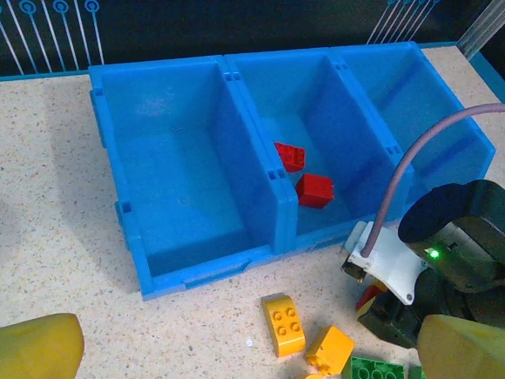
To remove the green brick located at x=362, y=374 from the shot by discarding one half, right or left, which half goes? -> right
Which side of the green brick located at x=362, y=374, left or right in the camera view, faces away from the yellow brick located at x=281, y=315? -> right
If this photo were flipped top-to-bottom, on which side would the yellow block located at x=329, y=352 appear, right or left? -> right
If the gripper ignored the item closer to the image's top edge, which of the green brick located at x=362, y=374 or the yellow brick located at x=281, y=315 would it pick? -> the green brick
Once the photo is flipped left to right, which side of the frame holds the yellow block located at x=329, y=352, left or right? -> left
